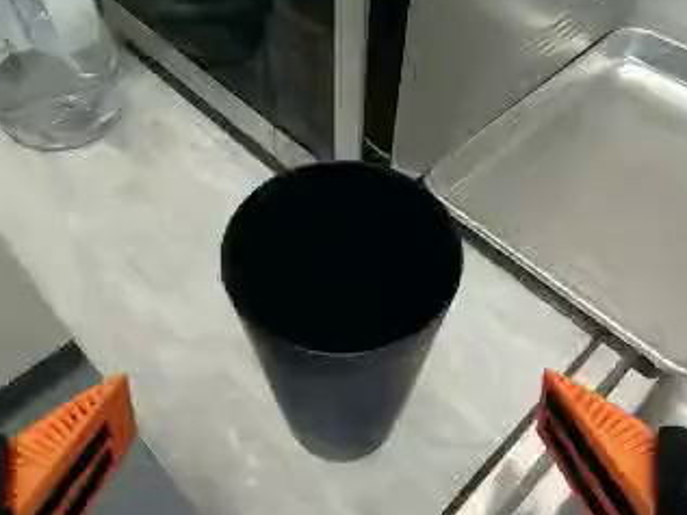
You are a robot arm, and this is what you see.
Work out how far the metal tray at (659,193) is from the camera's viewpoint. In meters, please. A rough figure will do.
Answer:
approx. 0.44 m
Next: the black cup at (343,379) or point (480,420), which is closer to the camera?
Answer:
the black cup at (343,379)
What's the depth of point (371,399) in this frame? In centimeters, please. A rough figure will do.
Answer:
approx. 22 cm
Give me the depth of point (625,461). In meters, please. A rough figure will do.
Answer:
approx. 0.13 m
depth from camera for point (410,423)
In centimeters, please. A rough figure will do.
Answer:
approx. 33 cm
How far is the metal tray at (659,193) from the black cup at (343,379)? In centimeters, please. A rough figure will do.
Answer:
approx. 38 cm
